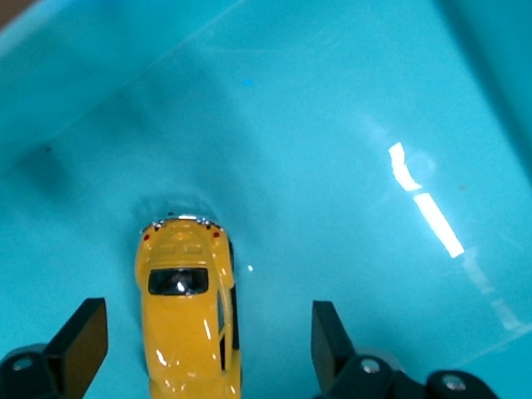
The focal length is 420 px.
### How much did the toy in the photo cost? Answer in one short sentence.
I can't tell its price from the photo.

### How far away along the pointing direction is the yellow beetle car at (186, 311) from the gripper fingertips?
About 0.021 m

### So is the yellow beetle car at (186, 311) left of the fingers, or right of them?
Left

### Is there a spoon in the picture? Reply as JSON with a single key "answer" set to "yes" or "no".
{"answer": "no"}

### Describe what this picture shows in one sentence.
A yellow toy car sits on a shiny blue surface between the two dark fingers of a gripper.

